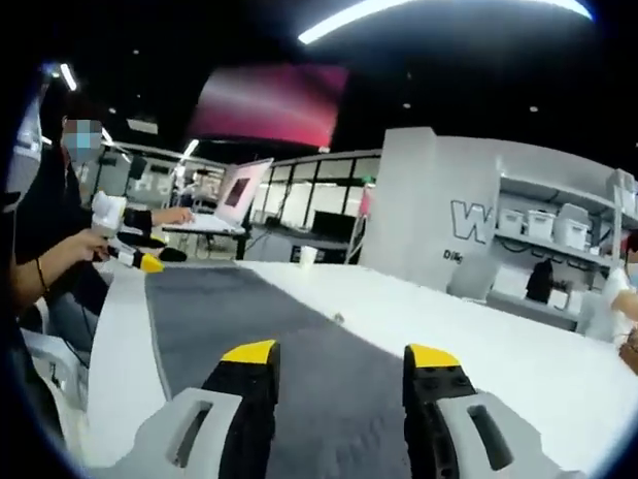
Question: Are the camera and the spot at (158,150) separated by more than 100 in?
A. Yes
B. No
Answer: A

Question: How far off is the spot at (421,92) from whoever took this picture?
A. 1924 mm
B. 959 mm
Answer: A

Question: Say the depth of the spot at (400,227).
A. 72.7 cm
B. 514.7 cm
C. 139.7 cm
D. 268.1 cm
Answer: D

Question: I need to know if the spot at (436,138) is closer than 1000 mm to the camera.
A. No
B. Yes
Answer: A

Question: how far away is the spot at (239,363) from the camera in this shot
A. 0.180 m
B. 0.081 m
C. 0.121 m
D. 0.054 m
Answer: B

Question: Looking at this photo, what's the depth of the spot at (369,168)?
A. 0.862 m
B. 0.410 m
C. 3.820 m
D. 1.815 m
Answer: C

